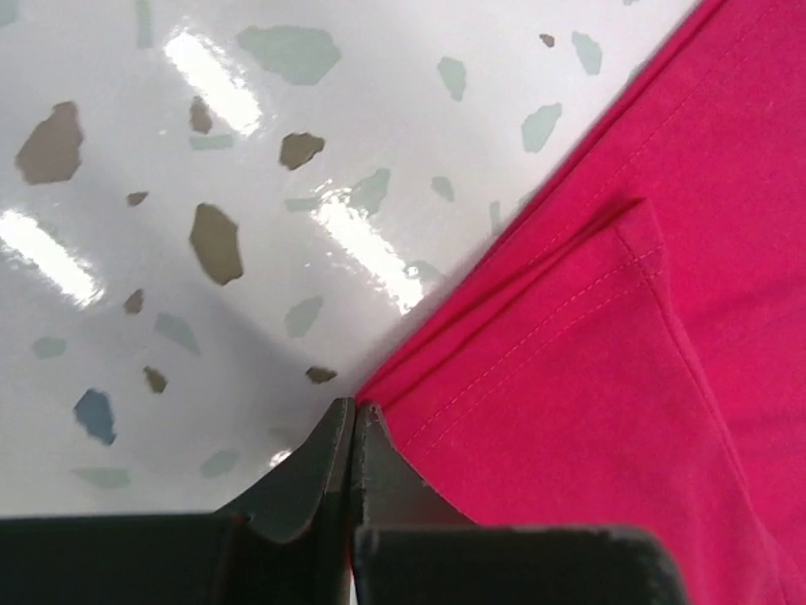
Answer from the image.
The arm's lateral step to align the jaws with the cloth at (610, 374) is 8.4 centimetres right.
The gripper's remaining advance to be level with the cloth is 2.3 centimetres.
